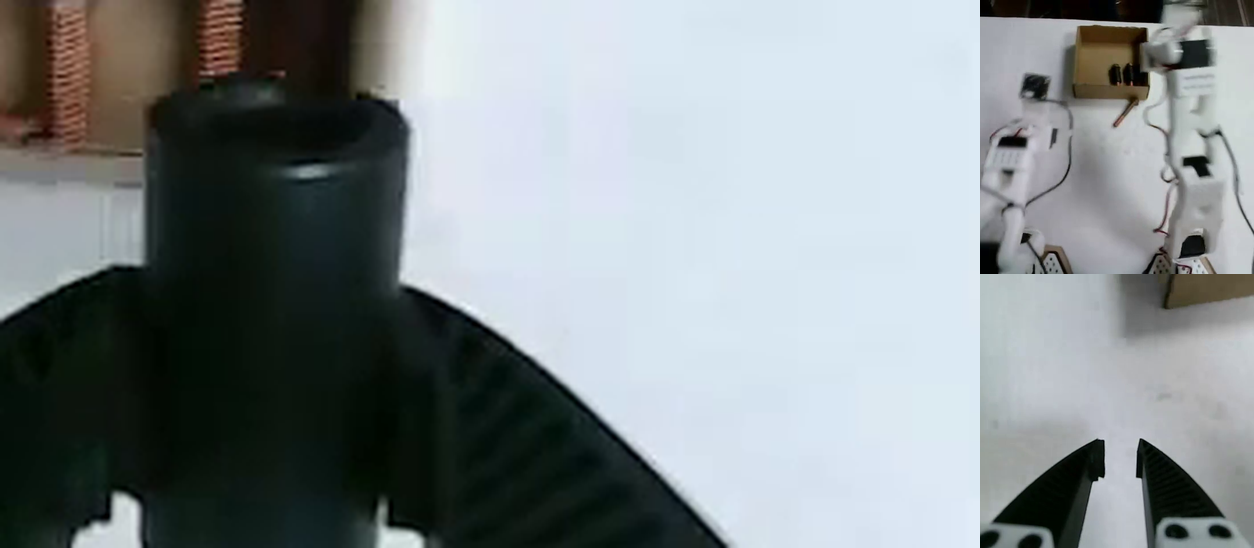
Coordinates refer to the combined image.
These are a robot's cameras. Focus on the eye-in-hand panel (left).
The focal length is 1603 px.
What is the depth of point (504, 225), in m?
0.29
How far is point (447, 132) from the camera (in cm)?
29.7
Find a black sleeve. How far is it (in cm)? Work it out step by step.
Location: (276, 279)
Edge pixels: (155, 337), (400, 349)
Size in the image = √((400 - 155)² + (349 - 337)²) = 245 px
Real size ≈ 1.8 cm
Distance = focal length · real size / size in the image = 1603 · 1.8 / 245 = 11.8 cm
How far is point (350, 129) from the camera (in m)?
0.12
